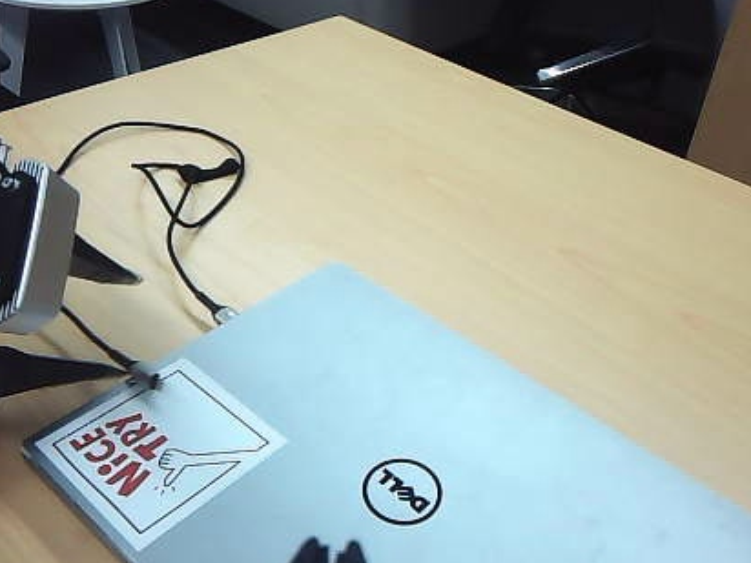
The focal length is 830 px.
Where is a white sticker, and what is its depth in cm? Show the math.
Location: (144, 456)
Edges: (85, 498), (230, 394)
Size in pixels = sqrt((230 - 85)^2 + (498 - 394)^2) = 178 px
Physical size: about 9.0 cm
Depth = focal length * physical size / size in pixels = 830 * 9.0 / 178 = 42.0 cm
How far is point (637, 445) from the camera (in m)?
0.457
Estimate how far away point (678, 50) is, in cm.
198.4
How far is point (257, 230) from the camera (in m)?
0.630
